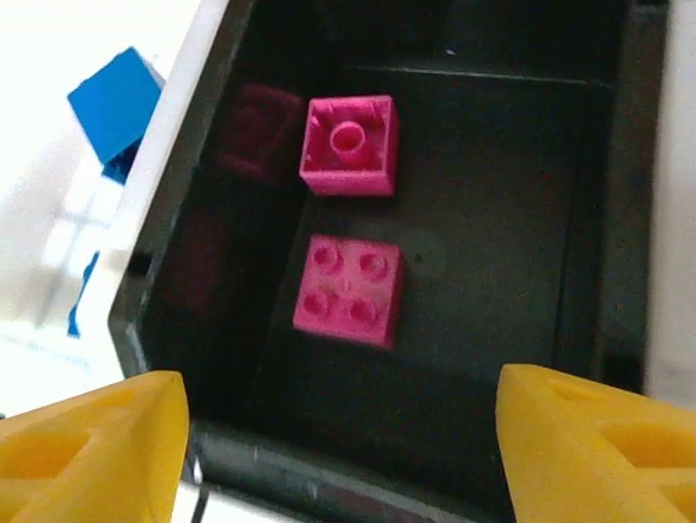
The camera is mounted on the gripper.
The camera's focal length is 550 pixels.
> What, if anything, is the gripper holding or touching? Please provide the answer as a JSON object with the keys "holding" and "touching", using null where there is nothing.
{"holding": null, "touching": null}
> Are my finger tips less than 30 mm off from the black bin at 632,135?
no
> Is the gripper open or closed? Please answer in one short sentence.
The gripper is open.
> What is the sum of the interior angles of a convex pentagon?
540 degrees
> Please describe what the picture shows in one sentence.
The picture shows two pink toy bricks inside a black container, with blue objects on the white surface outside it and two yellow gripper fingers in the foreground.
